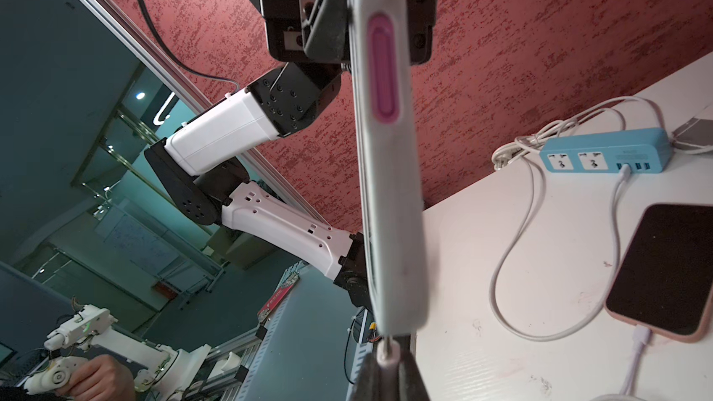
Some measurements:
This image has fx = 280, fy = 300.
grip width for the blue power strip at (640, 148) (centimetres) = 5.5
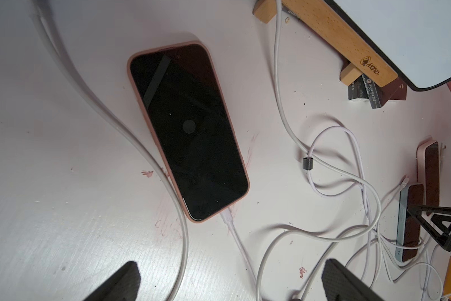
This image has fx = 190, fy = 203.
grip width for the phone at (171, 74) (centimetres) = 7.4
